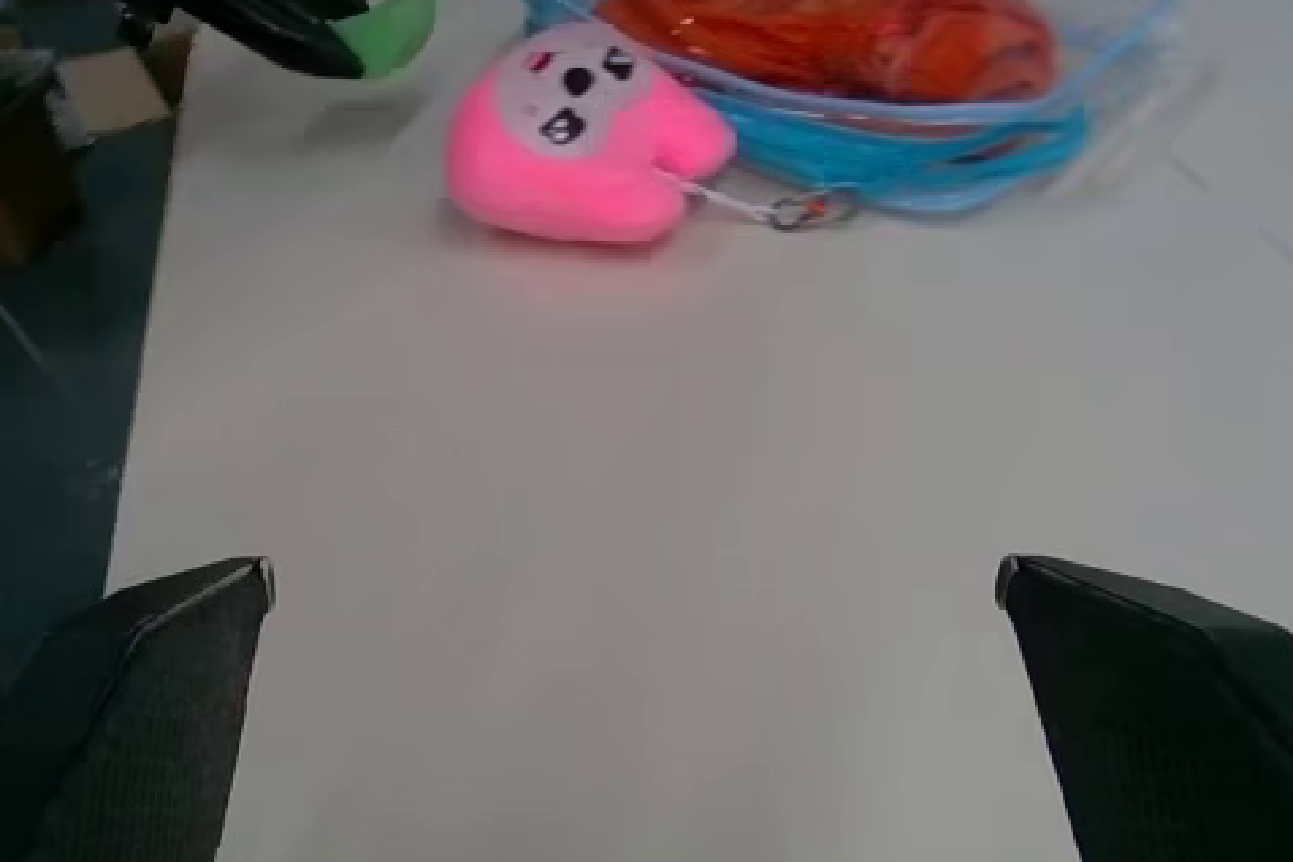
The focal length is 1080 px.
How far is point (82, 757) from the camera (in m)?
0.064
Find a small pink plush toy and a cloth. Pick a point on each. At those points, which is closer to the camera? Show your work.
Small pink plush toy: at (578, 136), depth ≈ 36.9 cm
Cloth: at (814, 6), depth ≈ 44.0 cm
Depths: 36.9 < 44.0
Answer: small pink plush toy
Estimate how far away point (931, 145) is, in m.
0.376
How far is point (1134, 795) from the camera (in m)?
0.080
